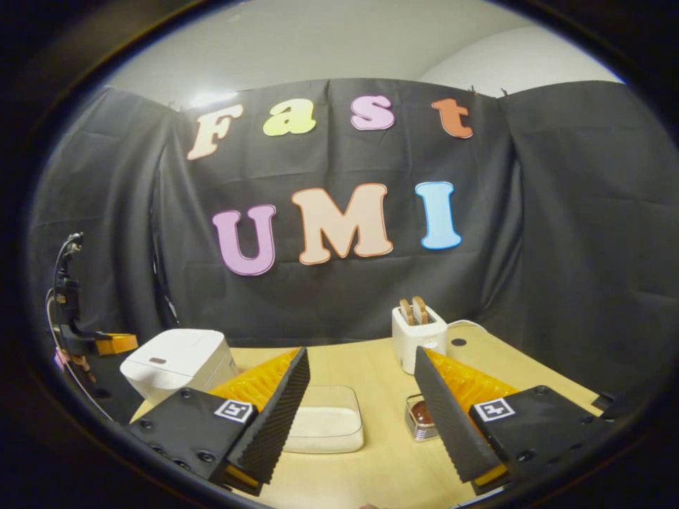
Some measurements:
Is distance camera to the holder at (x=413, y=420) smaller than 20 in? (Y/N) Y.
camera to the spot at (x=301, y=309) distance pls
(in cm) 87.5 cm.
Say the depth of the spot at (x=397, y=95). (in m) 0.820 m.
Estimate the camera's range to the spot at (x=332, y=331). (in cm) 88.8 cm.
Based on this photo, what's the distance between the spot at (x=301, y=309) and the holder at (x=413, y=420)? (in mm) 657 mm.
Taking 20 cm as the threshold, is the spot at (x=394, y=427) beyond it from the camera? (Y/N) Y.
